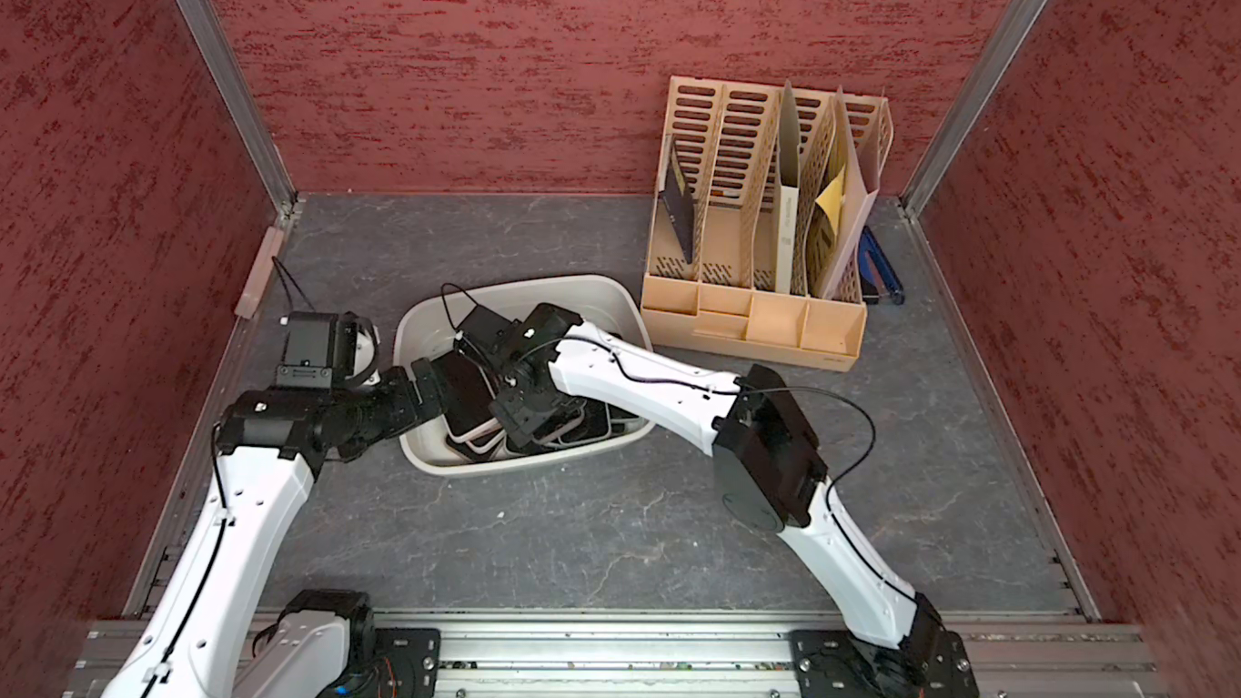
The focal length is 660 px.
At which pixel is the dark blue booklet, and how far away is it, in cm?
(675, 196), 112.0 cm
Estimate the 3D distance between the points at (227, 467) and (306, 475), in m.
0.057
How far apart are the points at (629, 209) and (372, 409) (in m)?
0.694
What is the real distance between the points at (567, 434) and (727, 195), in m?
0.587
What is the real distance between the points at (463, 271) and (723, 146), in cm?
49.0
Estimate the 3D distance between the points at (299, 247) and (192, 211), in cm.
20.7
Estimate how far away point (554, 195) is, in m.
1.262
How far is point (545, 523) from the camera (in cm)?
86.2
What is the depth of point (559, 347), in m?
0.644
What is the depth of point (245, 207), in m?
1.135
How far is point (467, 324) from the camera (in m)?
0.739
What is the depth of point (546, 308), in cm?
69.0
